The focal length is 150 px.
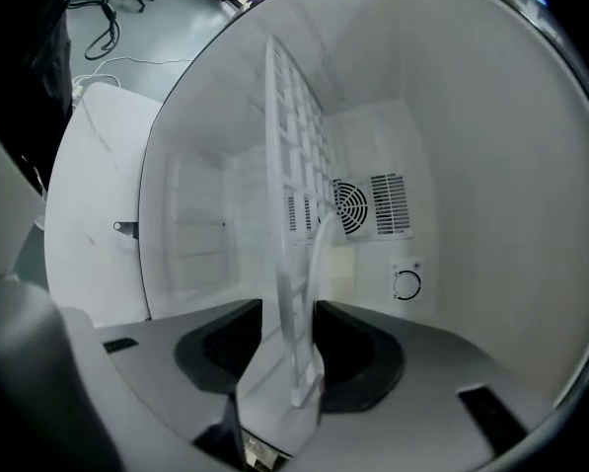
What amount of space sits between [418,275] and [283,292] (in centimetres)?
20.0

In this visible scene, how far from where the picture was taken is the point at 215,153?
290mm

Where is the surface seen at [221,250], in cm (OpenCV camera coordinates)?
(-16.4, 3.3, 31.4)

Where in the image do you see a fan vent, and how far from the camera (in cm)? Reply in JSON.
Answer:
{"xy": [348, 207], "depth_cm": 20.9}

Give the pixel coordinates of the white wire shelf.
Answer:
(294, 275)

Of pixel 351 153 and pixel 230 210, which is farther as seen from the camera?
pixel 230 210

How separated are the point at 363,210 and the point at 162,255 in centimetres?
33.6

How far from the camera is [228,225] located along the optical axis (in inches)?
12.80

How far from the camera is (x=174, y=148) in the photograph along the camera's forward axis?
0.686ft

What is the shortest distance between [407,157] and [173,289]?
1.451 ft

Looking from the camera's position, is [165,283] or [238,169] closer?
[165,283]

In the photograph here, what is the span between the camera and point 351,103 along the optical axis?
0.608 feet

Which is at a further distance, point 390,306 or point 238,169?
point 238,169

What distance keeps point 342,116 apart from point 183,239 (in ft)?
1.202

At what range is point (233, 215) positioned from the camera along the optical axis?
0.325 meters

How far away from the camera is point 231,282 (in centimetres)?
32.5

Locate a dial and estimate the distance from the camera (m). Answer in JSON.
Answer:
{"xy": [405, 285], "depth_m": 0.180}

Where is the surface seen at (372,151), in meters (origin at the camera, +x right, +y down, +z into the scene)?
(0.120, -0.127, 0.194)

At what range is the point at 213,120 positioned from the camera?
0.202 meters

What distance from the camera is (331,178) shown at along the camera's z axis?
0.204 meters
